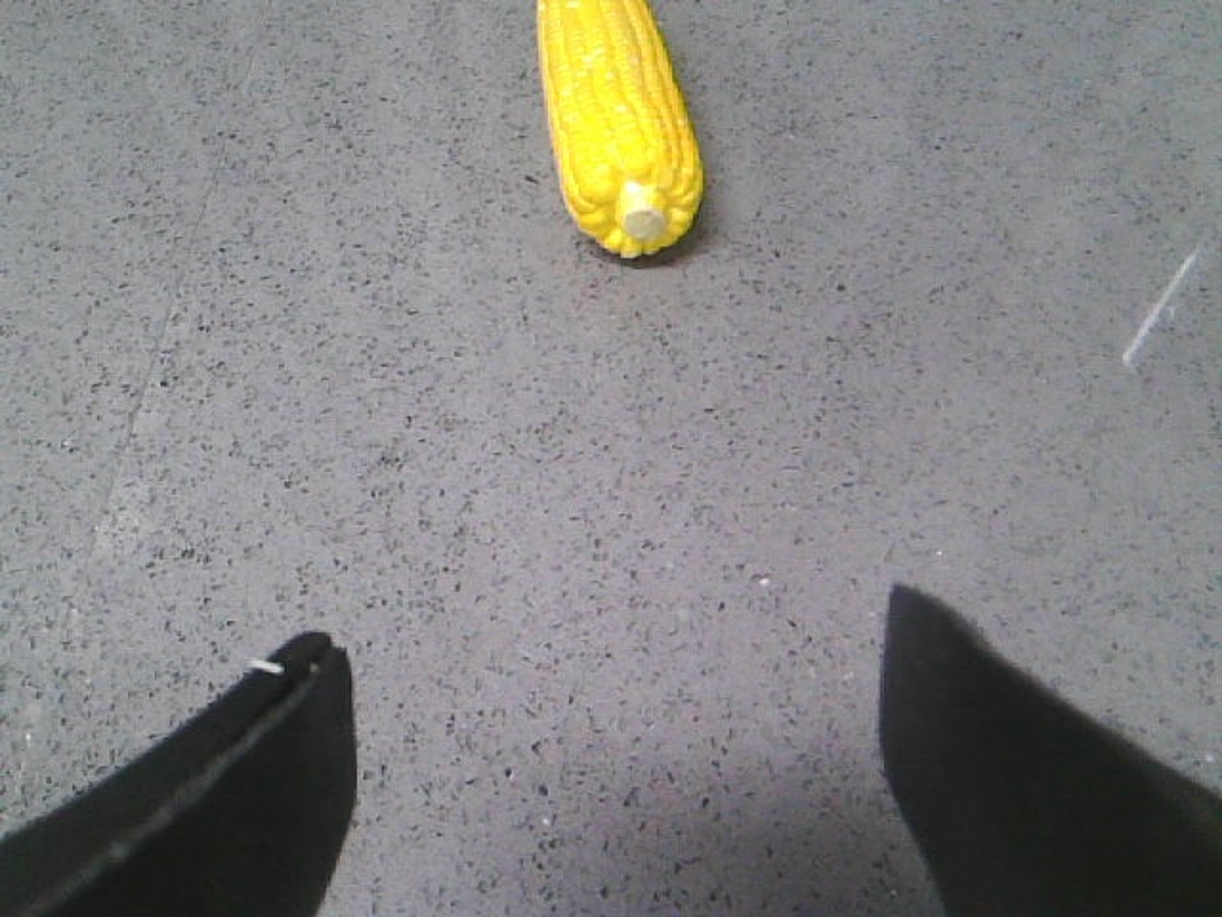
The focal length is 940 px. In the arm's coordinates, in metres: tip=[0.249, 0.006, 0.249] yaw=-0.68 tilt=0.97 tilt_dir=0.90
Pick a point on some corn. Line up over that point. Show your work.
Corn: at (625, 148)
Going straight down, the gripper lands at: (641, 900)
Gap right in the image ≈ 0.003 m
Gap up in the image ≈ 0.219 m
Image right, in the arm's axes = (cos(yaw), sin(yaw)) = (cos(-0.68), sin(-0.68)) = (0.778, -0.629)
Image up, in the arm's axes = (-sin(yaw), cos(yaw)) = (0.629, 0.778)
Move = gap right × image right + gap up × image up = 0.003 × (0.778, -0.629) + 0.219 × (0.629, 0.778) = (0.140, 0.168) m
Goal = tip + move = (0.249, 0.006) + (0.140, 0.168) = (0.389, 0.174) m
Length of the move = √(0.140² + 0.168²) = 0.219 m
Lined up already (within 0.02 m)? 0.219 ≥ 0.02, so no
